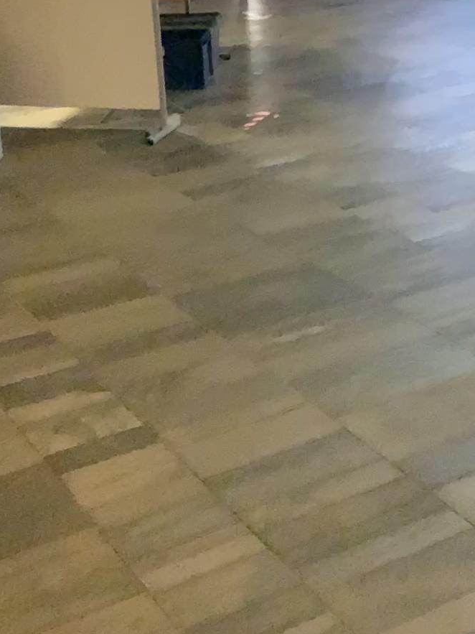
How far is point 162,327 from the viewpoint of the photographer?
3.88m

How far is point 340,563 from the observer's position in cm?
263

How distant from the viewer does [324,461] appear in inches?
120

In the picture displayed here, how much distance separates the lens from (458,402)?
10.8 ft

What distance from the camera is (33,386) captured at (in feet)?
11.6

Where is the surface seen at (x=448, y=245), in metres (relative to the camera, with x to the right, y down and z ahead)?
(0.82, -0.27, 4.40)

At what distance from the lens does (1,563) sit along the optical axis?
8.89 feet

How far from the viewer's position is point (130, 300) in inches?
162

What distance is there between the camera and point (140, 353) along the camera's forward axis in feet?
12.1

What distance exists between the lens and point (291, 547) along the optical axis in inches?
106
